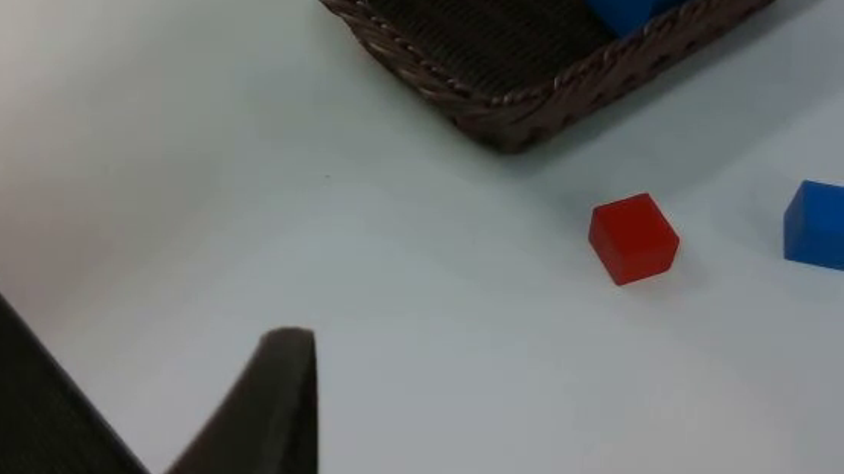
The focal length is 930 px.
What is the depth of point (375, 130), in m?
0.525
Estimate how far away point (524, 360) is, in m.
0.427
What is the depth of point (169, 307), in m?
0.455
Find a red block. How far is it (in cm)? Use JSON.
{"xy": [636, 243], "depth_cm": 43.6}
